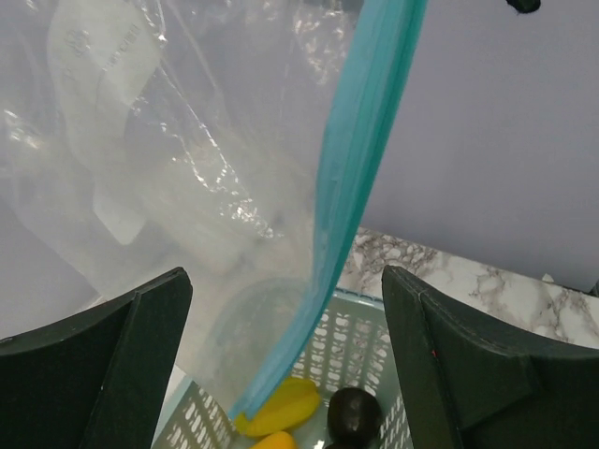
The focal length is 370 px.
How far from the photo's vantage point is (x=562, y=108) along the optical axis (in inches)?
20.30

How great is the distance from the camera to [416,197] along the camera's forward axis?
69.1 centimetres

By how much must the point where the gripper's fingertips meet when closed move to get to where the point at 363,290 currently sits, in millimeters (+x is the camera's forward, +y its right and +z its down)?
(457, 107, 82)

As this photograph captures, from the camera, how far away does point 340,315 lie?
377mm

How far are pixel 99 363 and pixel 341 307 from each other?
1.003ft

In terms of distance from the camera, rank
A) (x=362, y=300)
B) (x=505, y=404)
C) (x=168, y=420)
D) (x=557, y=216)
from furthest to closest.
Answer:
(x=557, y=216)
(x=362, y=300)
(x=168, y=420)
(x=505, y=404)

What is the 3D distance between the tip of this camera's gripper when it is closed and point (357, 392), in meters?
0.31

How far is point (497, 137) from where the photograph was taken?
1.880 feet

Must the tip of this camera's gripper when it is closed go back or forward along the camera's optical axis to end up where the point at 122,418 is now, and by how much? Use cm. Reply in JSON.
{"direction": "back", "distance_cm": 5.8}

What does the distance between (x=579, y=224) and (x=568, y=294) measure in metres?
0.12

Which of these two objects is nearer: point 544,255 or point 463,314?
point 463,314

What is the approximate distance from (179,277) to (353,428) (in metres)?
0.33

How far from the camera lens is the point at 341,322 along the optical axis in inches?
15.04

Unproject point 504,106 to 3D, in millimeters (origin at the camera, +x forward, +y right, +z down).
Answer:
(547, 303, -186)

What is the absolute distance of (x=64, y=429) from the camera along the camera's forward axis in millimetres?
71

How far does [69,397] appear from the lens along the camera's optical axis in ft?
0.23

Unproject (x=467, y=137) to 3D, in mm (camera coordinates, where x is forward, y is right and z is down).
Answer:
(593, 267, -150)

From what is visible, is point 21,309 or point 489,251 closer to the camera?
point 21,309

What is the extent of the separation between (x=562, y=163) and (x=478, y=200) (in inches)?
5.28

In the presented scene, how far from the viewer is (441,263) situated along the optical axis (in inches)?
25.94

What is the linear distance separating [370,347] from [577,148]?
43.9 centimetres

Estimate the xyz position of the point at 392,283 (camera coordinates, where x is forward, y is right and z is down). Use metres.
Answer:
(0.136, 0.033, 0.020)

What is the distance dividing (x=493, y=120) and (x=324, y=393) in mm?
472

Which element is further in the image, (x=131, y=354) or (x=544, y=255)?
(x=544, y=255)

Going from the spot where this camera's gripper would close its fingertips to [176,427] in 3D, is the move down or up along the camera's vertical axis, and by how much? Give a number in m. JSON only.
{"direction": "down", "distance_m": 0.139}

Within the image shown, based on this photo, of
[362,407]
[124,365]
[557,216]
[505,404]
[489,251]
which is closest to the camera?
[505,404]

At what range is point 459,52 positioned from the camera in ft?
1.75
